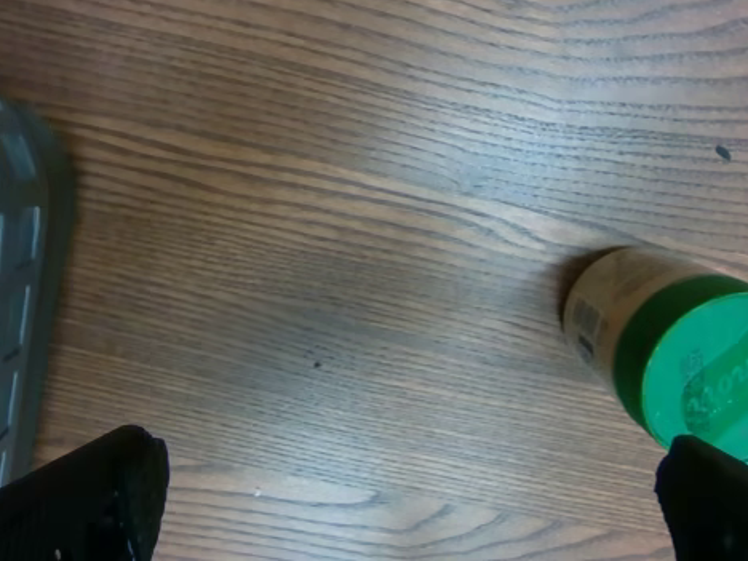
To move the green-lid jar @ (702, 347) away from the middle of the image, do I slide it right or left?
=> Right
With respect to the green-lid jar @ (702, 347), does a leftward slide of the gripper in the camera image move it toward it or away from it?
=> Away from it
